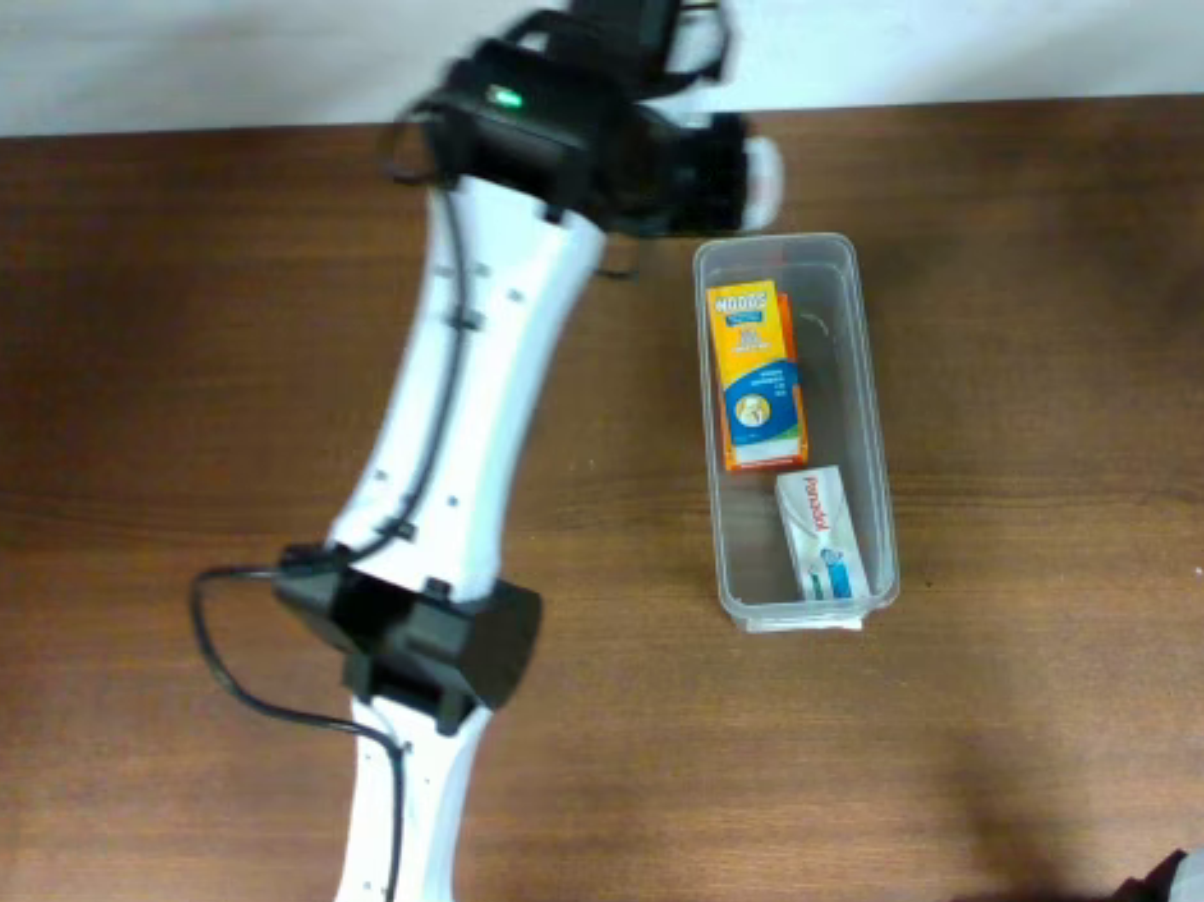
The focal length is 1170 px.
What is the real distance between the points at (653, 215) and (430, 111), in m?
0.169
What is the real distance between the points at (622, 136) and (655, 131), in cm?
9.8
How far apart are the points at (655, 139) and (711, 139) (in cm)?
5.3
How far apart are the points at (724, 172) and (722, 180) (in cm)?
0.4
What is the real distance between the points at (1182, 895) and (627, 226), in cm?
50.4
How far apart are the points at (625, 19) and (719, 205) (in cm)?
13.6
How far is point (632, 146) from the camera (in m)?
0.547
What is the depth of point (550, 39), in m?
0.553
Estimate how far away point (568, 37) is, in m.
0.551
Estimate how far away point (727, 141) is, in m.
0.657
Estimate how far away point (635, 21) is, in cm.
56.4
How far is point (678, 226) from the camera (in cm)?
67.1
